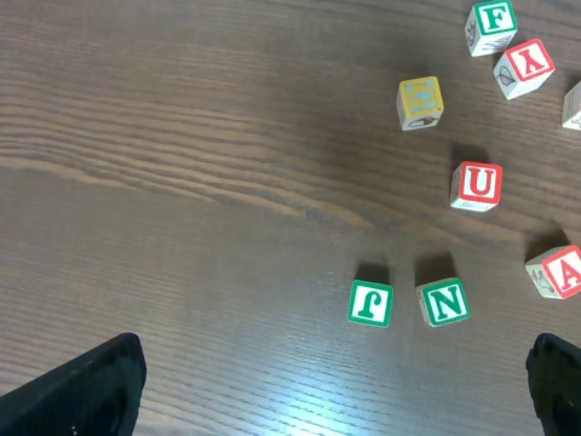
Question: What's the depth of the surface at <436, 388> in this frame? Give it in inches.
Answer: Close to 11.5 in.

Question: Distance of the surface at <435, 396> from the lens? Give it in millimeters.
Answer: Looks like 292 mm.

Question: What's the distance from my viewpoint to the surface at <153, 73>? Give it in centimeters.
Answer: Maybe 37.9 cm.

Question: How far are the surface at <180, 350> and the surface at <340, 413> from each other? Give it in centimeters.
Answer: My estimate is 13.8 cm.

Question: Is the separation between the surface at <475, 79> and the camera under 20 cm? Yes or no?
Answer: No.

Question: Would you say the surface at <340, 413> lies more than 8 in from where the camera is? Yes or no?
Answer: Yes.

